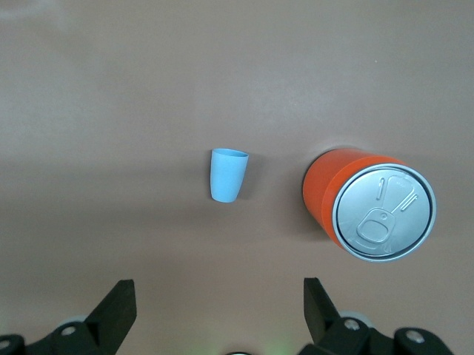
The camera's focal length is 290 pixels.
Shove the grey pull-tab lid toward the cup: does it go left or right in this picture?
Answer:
left
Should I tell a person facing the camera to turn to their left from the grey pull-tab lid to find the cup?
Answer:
no
